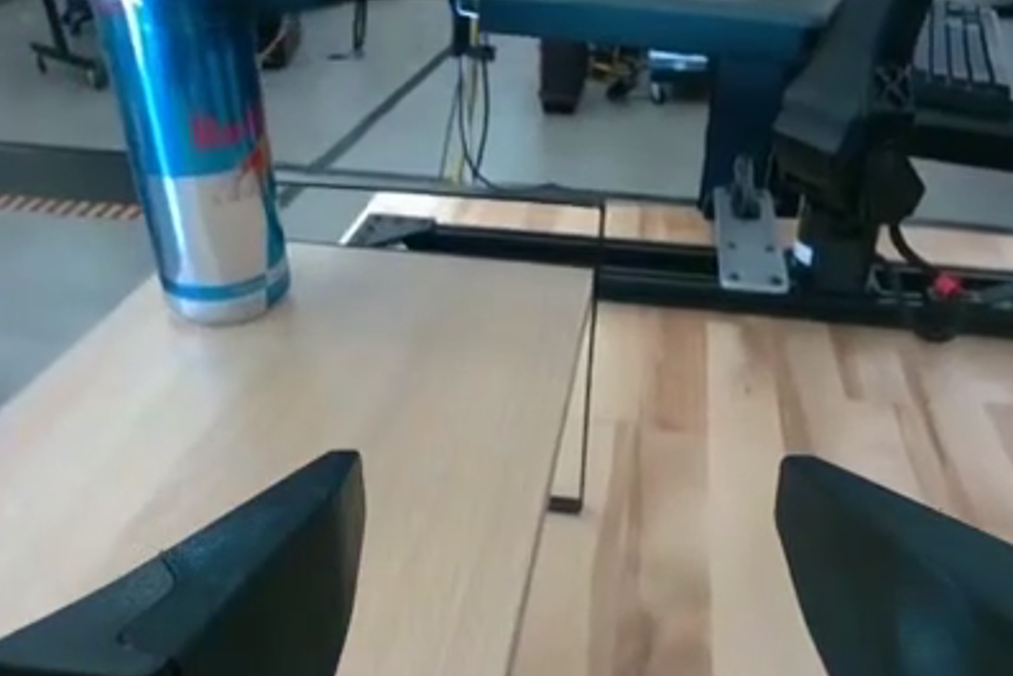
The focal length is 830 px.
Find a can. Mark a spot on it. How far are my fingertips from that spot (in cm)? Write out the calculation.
Where the fingertips would meet: pixel (573, 489), depth: about 11.0 cm
Can: pixel (174, 34), depth: about 27.4 cm
Ahead = object depth - fingertip depth = 27.4 - 11.0 = 16.4 cm
Right of the fingertips: about -11.8 cm
Down from the fingertips: about -12.3 cm
Straight-line distance = sqrt(ahead^2 + right^2 + down^2) = sqrt(16.4^2 + (-11.8)^2 + (-12.3)^2) = 23.7 cm
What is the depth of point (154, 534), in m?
0.239
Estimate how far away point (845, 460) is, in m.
0.479
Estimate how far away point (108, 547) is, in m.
0.235
